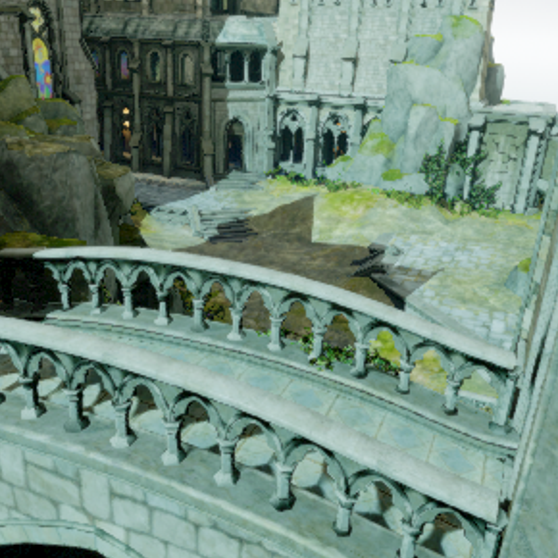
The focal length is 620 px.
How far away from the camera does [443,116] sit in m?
39.0

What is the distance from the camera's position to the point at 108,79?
1759 inches

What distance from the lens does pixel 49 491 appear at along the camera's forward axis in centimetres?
755

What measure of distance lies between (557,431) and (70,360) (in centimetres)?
508

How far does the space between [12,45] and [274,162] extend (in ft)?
63.3

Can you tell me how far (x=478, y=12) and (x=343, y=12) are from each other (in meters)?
8.38

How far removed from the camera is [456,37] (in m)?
38.2

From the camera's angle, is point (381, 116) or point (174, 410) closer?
point (174, 410)

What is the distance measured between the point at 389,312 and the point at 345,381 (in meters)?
1.21

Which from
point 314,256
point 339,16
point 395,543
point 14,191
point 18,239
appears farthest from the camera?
point 339,16

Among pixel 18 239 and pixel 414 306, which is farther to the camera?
pixel 414 306

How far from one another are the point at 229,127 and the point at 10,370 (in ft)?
120

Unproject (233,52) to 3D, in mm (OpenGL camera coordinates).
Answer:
(-3416, 16742, -46836)

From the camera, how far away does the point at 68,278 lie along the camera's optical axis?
35.1 ft

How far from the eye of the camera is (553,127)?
38.5 m

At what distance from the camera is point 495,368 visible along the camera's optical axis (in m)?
8.33

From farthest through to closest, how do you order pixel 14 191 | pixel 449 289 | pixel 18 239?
pixel 449 289 > pixel 14 191 > pixel 18 239

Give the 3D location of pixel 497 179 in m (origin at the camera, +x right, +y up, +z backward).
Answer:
(13.96, 6.26, -40.36)

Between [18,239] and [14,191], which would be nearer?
[18,239]

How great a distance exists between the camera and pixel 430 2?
39232 millimetres

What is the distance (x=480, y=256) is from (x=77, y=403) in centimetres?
2812

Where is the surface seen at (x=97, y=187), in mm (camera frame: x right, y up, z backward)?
(-5560, 2756, -18804)

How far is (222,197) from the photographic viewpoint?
135 ft
